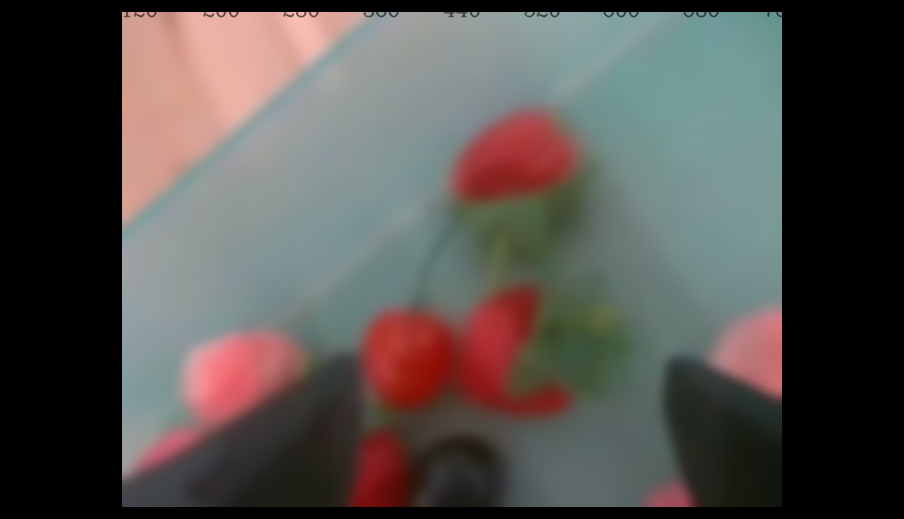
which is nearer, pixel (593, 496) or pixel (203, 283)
pixel (593, 496)
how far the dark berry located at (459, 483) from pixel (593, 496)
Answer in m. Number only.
0.038
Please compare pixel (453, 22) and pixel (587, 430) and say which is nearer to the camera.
pixel (587, 430)
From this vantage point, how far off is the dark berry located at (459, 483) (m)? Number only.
0.141
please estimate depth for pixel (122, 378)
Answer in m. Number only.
0.197
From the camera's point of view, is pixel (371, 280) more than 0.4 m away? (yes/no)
No.
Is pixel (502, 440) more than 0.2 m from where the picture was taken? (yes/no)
No.
